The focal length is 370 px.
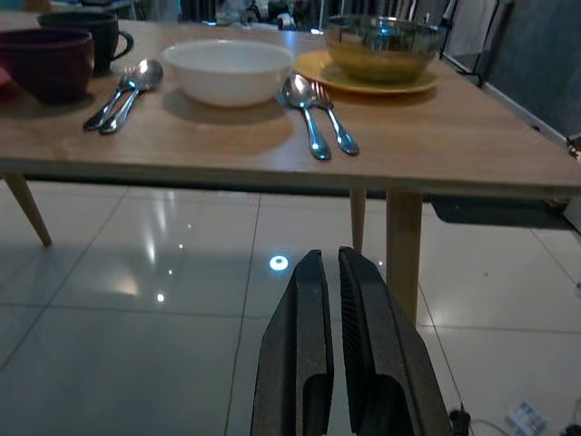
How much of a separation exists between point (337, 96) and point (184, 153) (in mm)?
238

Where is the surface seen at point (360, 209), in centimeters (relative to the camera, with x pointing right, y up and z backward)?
(21.0, 1.3, -111.8)

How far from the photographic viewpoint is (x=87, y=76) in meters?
0.412

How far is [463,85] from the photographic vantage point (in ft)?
1.833

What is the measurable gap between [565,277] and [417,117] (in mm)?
1262

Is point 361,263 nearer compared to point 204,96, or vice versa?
point 361,263

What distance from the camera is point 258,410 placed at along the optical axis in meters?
0.061

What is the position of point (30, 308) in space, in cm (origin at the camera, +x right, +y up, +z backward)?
(-75.0, -27.2, -105.3)

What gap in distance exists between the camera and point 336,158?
0.341 metres

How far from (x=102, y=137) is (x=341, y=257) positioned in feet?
1.115

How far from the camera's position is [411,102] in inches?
18.83

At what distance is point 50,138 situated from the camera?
1.156ft

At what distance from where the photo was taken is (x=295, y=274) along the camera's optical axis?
0.092 metres

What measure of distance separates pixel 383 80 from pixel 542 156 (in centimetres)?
22.7

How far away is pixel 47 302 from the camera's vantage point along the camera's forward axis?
1.075 meters

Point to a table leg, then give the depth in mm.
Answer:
(403, 250), 479 mm

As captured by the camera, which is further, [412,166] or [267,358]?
[412,166]

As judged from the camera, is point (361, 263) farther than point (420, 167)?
No
